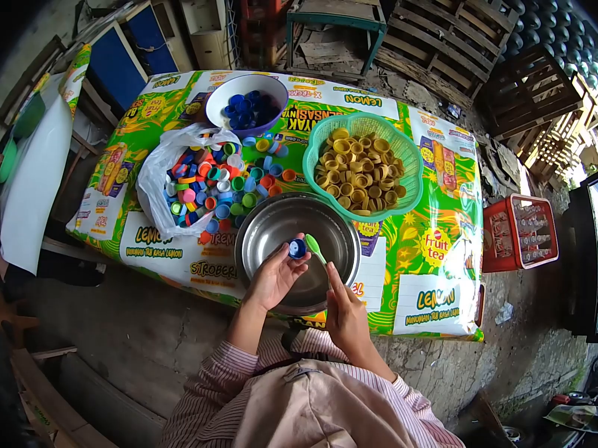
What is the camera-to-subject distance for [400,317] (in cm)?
44.8

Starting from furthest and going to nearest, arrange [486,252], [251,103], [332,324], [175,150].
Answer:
[486,252] → [251,103] → [175,150] → [332,324]

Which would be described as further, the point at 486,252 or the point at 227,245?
the point at 486,252

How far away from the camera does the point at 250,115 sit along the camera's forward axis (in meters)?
0.54

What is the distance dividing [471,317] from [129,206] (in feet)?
3.17

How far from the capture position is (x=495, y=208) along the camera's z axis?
64.2 centimetres

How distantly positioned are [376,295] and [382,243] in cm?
11.7

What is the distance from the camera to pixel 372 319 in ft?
1.48

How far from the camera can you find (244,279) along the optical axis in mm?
403

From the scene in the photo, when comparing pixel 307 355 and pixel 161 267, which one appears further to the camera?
pixel 161 267

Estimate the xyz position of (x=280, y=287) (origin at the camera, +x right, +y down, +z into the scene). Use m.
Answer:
(-0.029, 0.100, 0.358)

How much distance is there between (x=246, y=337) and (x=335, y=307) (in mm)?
144

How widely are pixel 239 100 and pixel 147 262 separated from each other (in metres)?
0.48

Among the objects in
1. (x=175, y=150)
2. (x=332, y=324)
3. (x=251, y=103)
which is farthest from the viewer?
(x=251, y=103)

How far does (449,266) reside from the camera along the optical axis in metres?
0.47

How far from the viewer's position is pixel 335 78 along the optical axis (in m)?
1.69

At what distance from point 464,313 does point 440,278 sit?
0.433ft

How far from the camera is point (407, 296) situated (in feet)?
1.50

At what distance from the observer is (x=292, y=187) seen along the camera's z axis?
523mm

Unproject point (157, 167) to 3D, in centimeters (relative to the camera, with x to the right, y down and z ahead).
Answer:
(-32.5, -13.3, 44.4)

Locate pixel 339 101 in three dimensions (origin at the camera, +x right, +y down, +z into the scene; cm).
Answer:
(11.3, -35.7, 59.5)

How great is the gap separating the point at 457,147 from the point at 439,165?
0.13 metres
